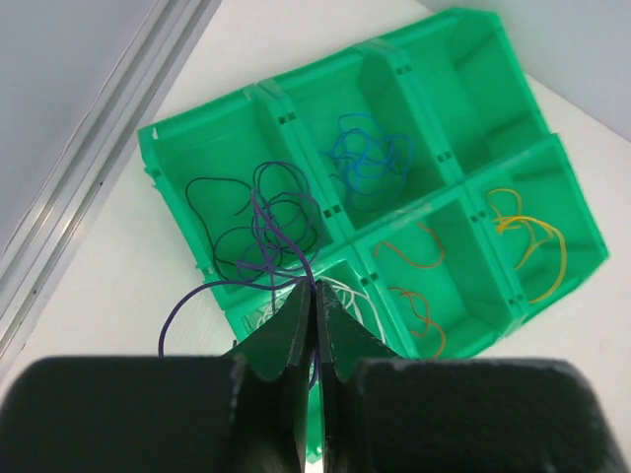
[request] How much depth separates the spot at (33, 101) from the spot at (430, 77) in cm? Tell me briefly.
[reply] 12.2 centimeters, approximately.
[request] Compute the depth of the spot at (597, 360) in camera coordinates. Use cm. Answer in a sentence.
[reply] The spot at (597, 360) sits about 47.7 centimeters away.
[request] Depth reading at the spot at (489, 235) in cm? Tell me briefly.
[reply] Around 36.2 centimeters.
[request] Give me the depth of the spot at (266, 62). Use cm. Answer in a sentence.
[reply] The spot at (266, 62) sits about 41.0 centimeters away.
[request] How far from the camera would you say the spot at (39, 264) is in cm? Answer in a sentence.
[reply] The spot at (39, 264) sits about 38.9 centimeters away.
[request] camera to the spot at (591, 120) distance pls
Use cm. Tell me briefly.
[reply] Around 48.6 centimeters.
